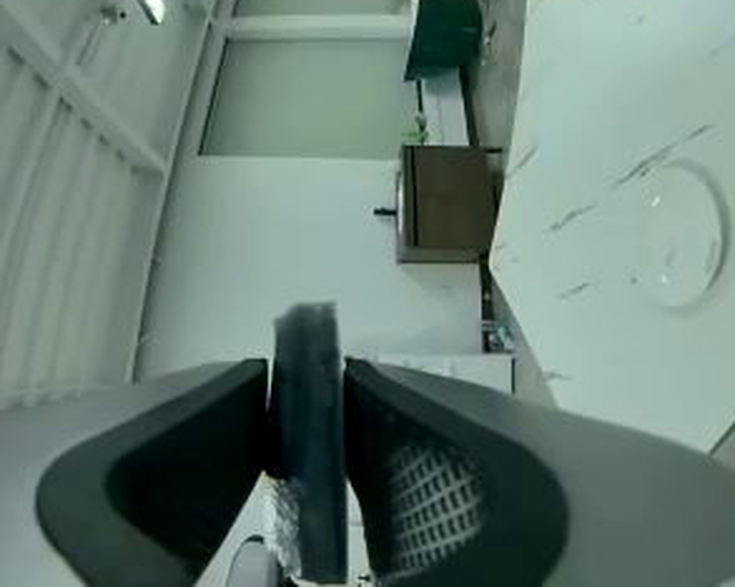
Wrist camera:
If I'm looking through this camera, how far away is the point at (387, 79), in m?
It's about 3.538 m away.
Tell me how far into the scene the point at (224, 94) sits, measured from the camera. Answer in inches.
It's about 136.6 in away.
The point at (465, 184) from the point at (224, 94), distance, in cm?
Around 274.2 cm.
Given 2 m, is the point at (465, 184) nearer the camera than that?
no
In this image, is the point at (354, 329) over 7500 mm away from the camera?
no
